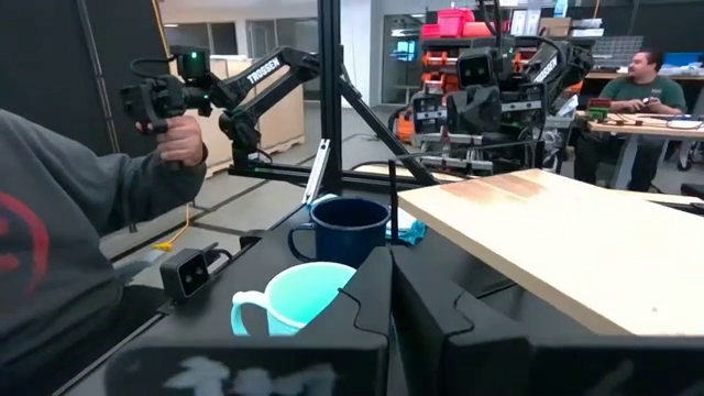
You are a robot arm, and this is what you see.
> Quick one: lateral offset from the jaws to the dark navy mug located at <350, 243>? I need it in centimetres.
Maybe 1.5 cm to the left.
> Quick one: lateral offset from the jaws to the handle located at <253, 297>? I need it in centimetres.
Maybe 9.3 cm to the left.
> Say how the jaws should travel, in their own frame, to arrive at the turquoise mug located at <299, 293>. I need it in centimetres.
Move 5.9 cm to the left, 13.2 cm down and 17.0 cm forward.
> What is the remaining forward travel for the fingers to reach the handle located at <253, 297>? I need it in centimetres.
14.8 cm ahead.
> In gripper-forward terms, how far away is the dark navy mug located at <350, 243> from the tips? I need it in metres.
0.263 m along the approach axis.
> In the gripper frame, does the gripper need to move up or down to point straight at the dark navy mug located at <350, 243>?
In gripper coordinates, the vertical direction toward the dark navy mug located at <350, 243> is down.
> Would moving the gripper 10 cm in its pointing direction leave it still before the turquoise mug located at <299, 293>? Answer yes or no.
Yes.
